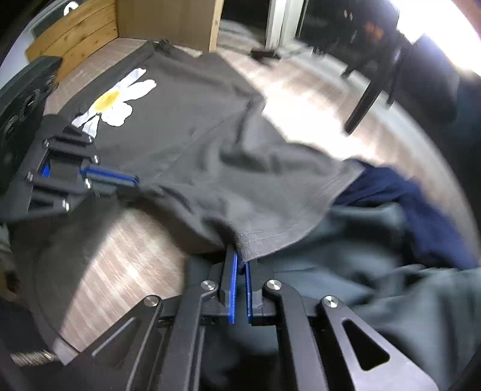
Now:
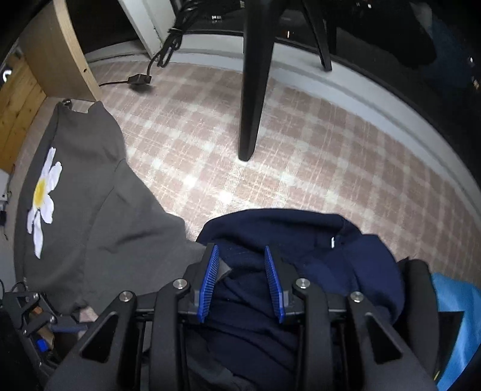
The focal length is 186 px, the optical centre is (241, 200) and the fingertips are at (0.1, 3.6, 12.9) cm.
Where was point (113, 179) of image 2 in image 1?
[245, 108]
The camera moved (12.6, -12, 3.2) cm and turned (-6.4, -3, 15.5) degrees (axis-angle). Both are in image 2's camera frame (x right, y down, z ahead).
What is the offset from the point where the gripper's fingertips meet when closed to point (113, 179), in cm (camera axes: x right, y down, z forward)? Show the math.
Same point in image 1: (245, 108)
Lens distortion: too large to triangulate
Depth ≈ 17.5 cm
Right of the camera ≈ -14.5 cm
Down from the camera ≈ -2.3 cm
Offset = (right, down, depth) - fingertips = (-14.5, -2.3, 17.5) - (0.1, 3.6, 12.9) = (-14.6, -5.9, 4.6) cm
Would the fingertips close on that exact spot? no
